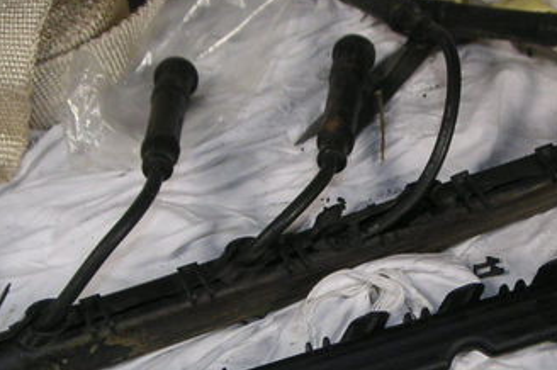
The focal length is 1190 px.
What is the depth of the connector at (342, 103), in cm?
60.5
